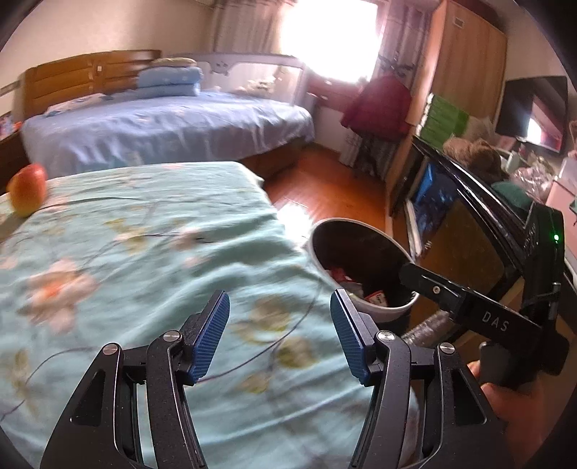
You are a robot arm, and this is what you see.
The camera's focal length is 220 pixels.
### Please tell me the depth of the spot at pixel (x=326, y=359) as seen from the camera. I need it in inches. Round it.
That's 6 inches.

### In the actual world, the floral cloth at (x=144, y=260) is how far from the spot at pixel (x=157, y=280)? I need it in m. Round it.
That's roughly 0.03 meters.

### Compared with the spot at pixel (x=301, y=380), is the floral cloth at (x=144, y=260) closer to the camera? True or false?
False

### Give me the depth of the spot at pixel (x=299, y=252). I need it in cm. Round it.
About 26 centimeters from the camera.

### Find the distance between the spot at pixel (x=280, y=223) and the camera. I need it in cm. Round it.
The spot at pixel (x=280, y=223) sits about 31 centimeters away.

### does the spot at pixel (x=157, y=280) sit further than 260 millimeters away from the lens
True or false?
False

